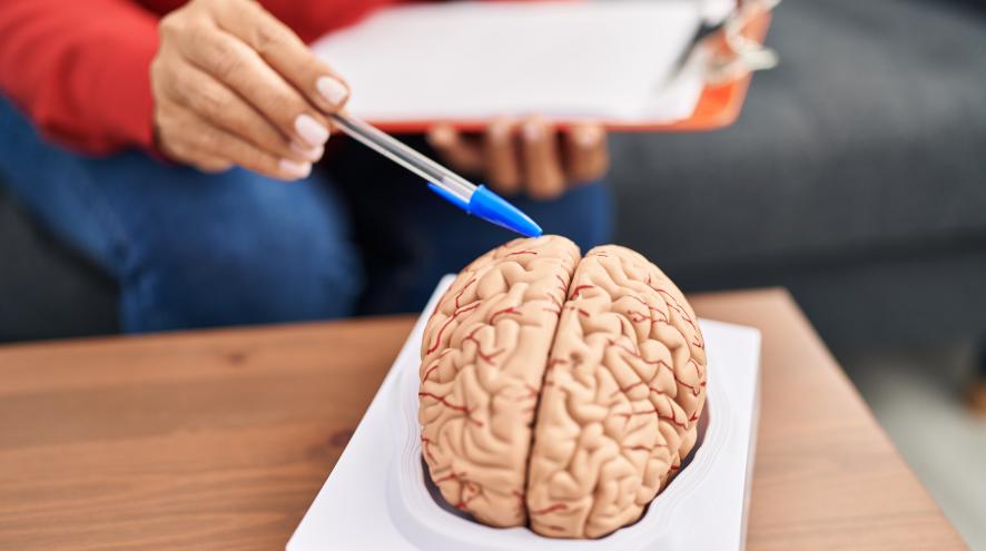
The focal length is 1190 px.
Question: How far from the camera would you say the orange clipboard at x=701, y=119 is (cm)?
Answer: 66.5 cm.

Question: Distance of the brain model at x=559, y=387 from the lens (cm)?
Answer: 48.5 cm.

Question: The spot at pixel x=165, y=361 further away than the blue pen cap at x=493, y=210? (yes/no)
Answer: Yes.

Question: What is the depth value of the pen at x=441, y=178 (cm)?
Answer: 56.5 cm.

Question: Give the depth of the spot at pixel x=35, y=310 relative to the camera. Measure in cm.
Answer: 96.3 cm.

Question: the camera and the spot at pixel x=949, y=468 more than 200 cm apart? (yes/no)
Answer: No.

